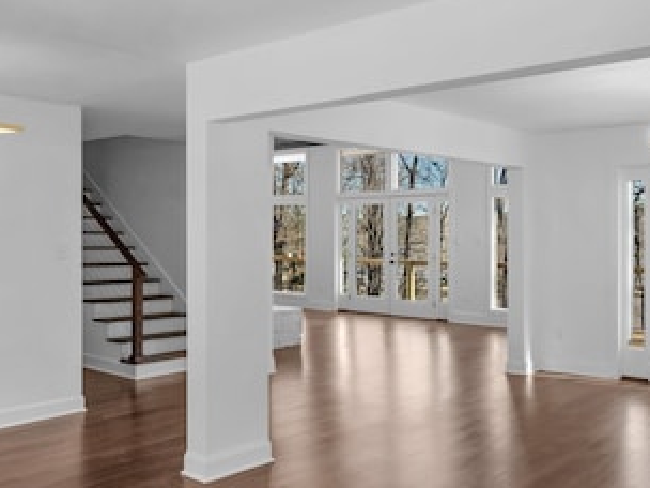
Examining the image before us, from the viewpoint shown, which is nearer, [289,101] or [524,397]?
[289,101]

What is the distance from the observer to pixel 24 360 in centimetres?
590

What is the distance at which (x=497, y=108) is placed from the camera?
5773 millimetres

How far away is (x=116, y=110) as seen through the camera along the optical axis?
6401 millimetres

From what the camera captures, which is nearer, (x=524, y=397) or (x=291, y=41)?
(x=291, y=41)

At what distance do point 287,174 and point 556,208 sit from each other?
25.8 ft

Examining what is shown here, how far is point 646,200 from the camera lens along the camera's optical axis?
6.68m

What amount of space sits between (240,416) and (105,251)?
5.03 meters

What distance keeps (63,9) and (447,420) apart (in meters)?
3.93

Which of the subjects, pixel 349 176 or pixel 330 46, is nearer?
pixel 330 46

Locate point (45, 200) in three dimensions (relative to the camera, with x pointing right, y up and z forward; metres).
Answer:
(-2.22, 0.35, 6.01)

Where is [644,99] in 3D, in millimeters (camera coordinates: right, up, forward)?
(2487, 1119, 5357)

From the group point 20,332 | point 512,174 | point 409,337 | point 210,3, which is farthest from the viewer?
point 409,337

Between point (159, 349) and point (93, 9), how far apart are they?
5.01 meters

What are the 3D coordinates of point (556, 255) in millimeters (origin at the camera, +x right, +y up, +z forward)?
(2446, -125, 7319)

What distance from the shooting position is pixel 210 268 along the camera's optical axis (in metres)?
4.34

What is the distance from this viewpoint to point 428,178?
12.3m

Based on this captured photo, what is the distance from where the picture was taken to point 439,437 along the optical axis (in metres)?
5.12

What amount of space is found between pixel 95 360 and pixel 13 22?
16.7ft

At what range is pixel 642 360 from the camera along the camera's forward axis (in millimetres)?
6735

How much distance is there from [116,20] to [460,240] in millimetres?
8600

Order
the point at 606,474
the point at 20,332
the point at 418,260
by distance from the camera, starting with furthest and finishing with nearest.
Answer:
1. the point at 418,260
2. the point at 20,332
3. the point at 606,474

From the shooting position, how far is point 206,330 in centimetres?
433
